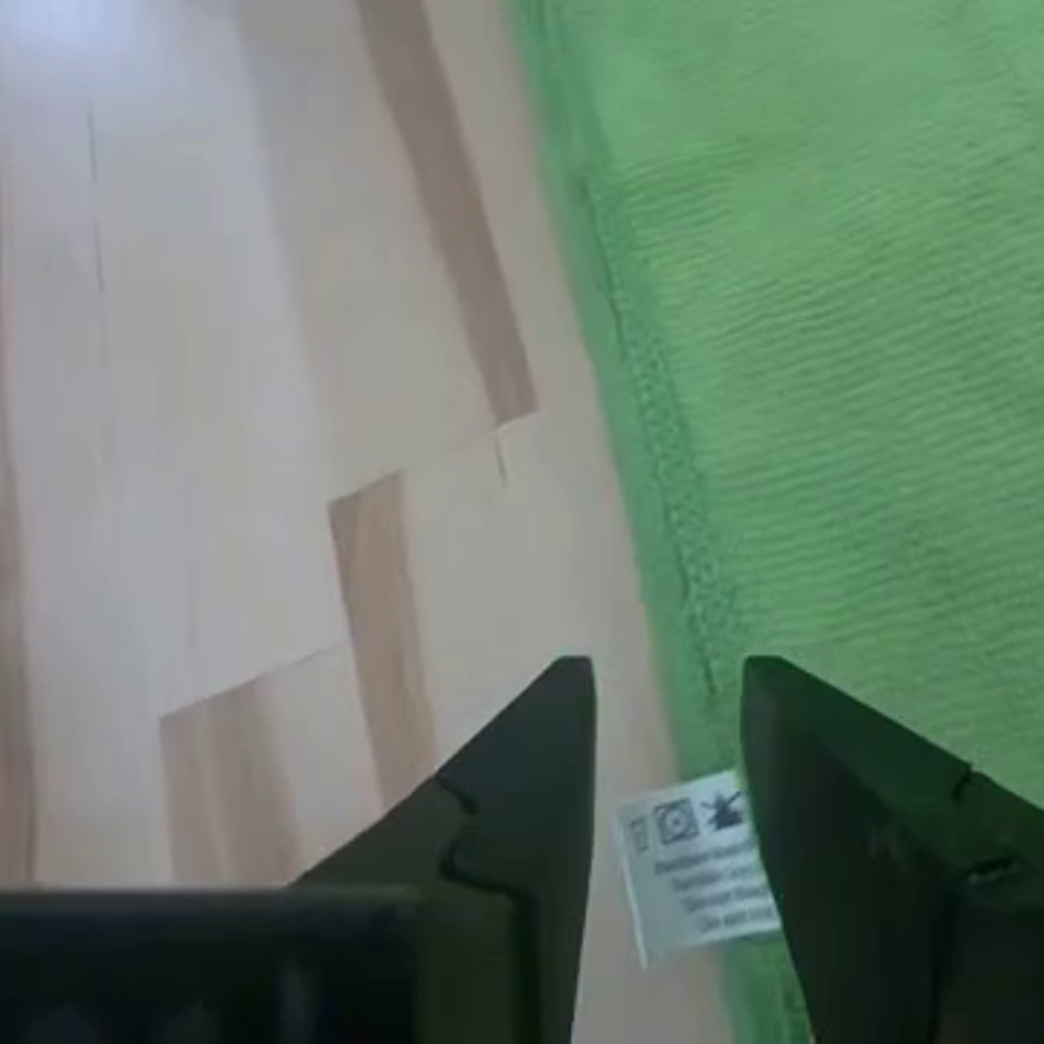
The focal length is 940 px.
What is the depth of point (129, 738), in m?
0.174
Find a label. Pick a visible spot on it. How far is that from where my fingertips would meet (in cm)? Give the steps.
Where the fingertips would meet: at (667, 685), depth ≈ 10.9 cm
Label: at (682, 842), depth ≈ 13.2 cm
Ahead = object depth - fingertip depth = 13.2 - 10.9 = 2.3 cm
Right of the fingertips ≈ 0.4 cm
Down from the fingertips ≈ 2.6 cm
Distance = √(ahead² + right² + down²) = √(2.3² + 0.4² + 2.6²) = 3.5 cm
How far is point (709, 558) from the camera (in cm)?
14.1
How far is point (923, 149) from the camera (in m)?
0.143
